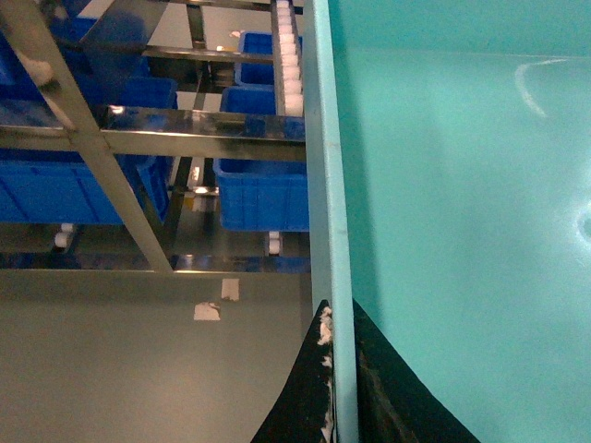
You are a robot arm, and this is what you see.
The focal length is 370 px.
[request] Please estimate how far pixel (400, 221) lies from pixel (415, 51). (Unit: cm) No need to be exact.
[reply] 11 centimetres
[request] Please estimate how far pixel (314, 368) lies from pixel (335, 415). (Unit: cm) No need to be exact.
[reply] 1 centimetre
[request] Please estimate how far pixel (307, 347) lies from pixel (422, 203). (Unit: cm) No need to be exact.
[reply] 14 centimetres
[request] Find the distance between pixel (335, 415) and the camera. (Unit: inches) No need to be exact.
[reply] 3 inches
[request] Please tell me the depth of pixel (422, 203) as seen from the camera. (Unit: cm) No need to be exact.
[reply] 19 centimetres
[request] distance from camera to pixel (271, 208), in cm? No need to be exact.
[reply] 73 centimetres
